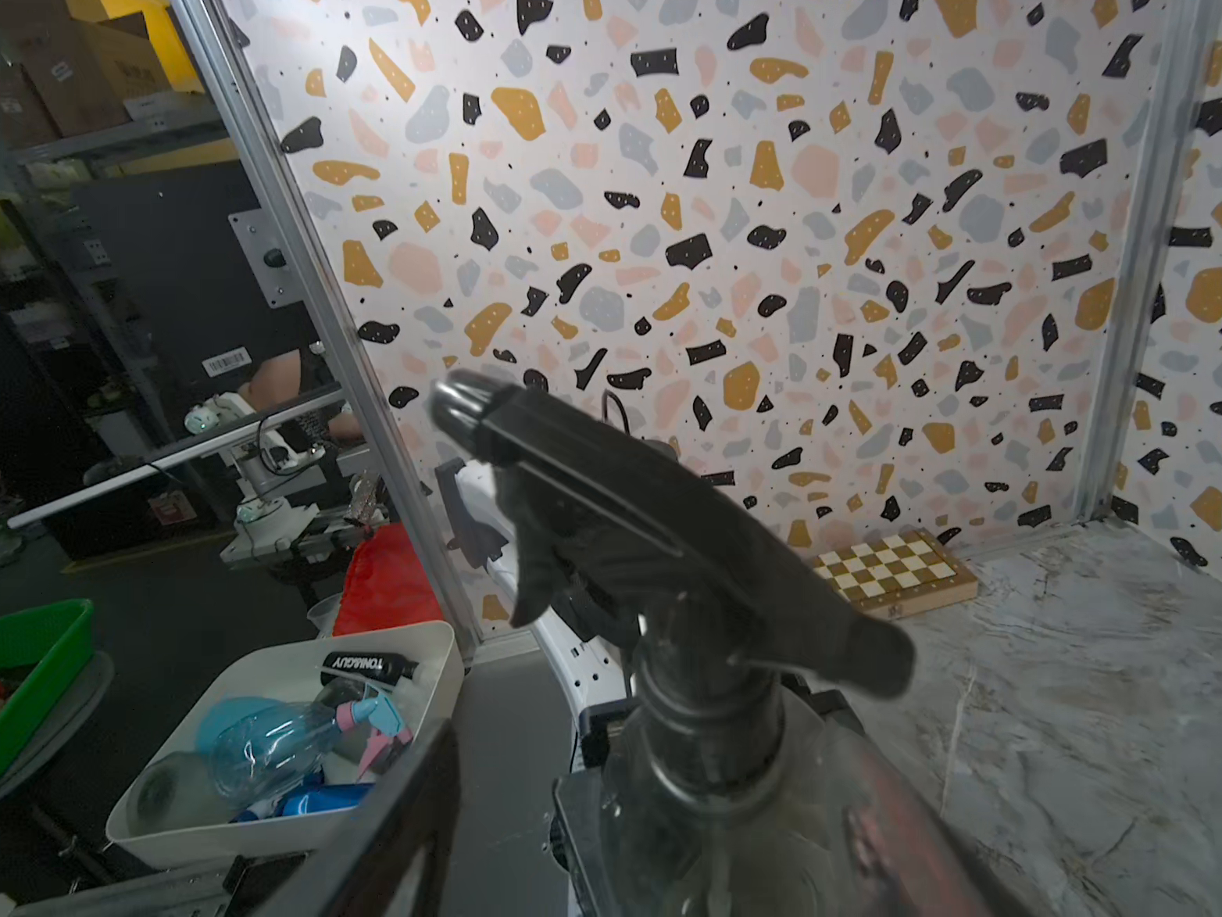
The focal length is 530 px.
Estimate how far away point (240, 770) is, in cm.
59.6
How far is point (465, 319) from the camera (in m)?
0.661
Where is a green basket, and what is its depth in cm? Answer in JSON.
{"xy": [44, 635], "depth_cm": 103.1}
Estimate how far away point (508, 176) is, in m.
0.609
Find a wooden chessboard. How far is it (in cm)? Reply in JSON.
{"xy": [898, 576], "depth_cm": 74.9}
